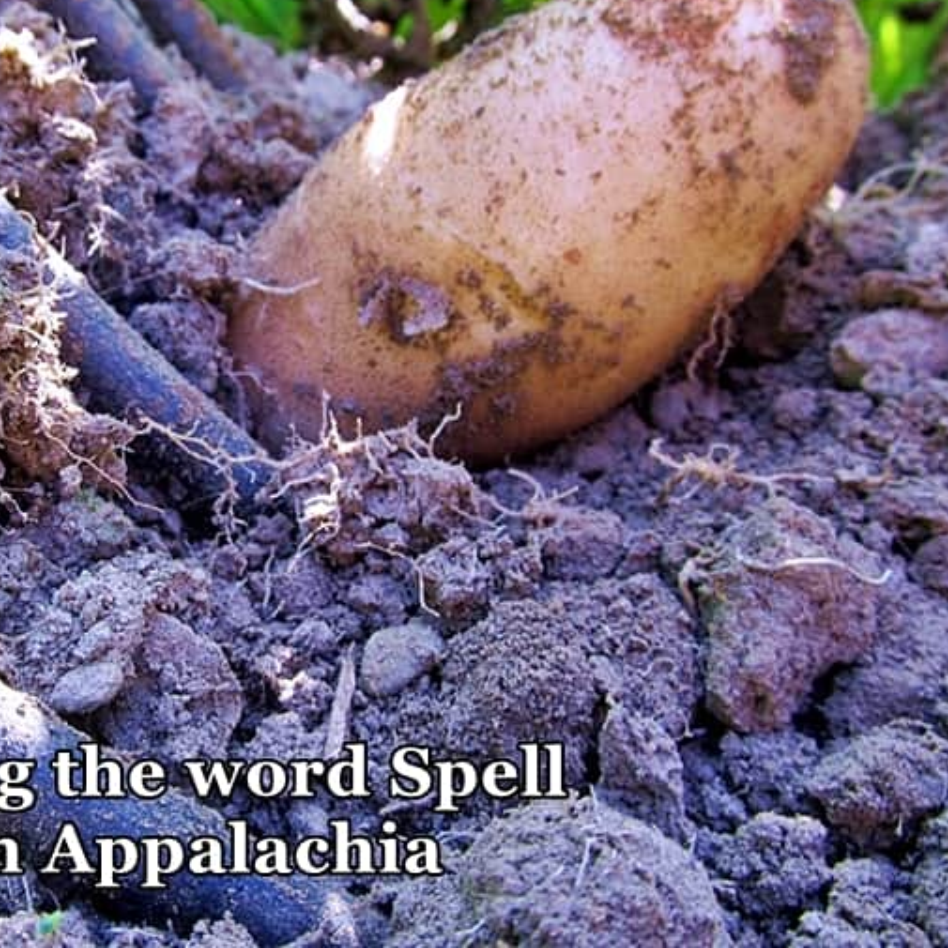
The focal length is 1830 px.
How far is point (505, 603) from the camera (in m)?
0.218
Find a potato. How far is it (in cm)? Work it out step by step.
Location: (556, 205)
Edge pixels: (252, 402), (849, 8)
Span in pixels = √((849 − 252)² + (402 − 8)²) = 715 px
Actual span ≈ 9.6 cm
Distance = focal length × actual span ÷ span in pixels = 1830 × 9.6 ÷ 715 = 24.6 cm
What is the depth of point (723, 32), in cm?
23.8
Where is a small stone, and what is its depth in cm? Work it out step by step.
Location: (779, 612)
Edge pixels: (738, 729), (815, 515)
Span in pixels = √((815 − 738)² + (729 − 515)²) = 227 px
Actual span ≈ 2.7 cm
Distance = focal length × actual span ÷ span in pixels = 1830 × 2.7 ÷ 227 = 21.8 cm
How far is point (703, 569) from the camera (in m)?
0.223
